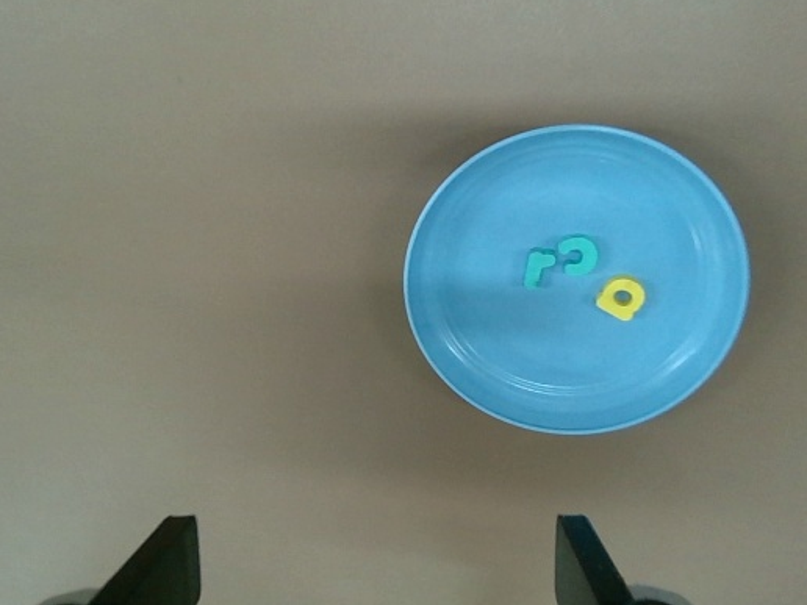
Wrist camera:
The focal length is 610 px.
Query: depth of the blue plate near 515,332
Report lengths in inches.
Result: 15.4 in
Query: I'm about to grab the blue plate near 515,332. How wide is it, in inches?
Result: 7.7 in
